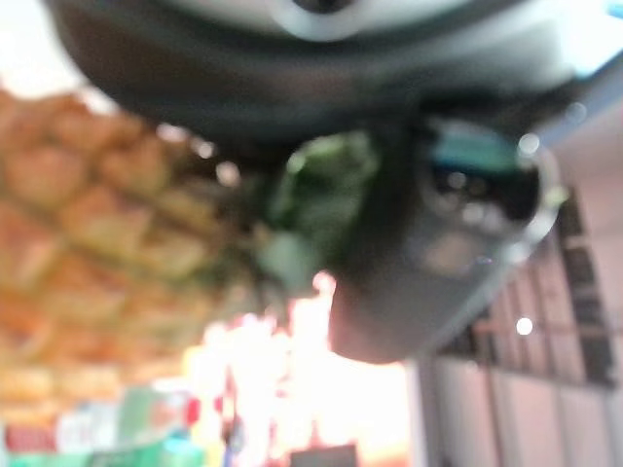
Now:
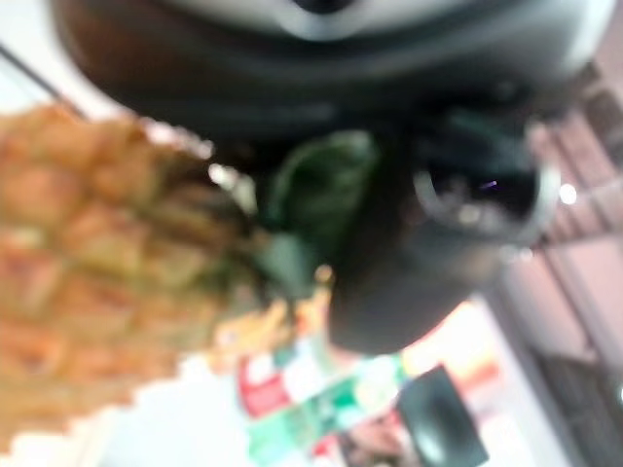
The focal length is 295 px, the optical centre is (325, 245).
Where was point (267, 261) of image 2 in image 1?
moved
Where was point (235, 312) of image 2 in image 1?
moved
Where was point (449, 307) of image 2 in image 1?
on the gripper
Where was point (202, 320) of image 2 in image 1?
moved
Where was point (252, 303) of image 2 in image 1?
moved
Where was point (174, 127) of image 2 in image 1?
on the gripper
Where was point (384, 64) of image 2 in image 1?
on the gripper
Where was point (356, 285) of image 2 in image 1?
on the gripper
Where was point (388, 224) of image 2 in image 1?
on the gripper
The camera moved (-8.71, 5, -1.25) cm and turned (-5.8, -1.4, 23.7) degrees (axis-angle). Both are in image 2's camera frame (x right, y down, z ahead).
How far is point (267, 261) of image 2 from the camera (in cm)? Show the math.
Same point in image 1: it moved, so can't triangulate
Estimated depth: about 9.7 cm
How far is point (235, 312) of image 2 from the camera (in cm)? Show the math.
Same point in image 1: it moved, so can't triangulate
Estimated depth: about 9.7 cm
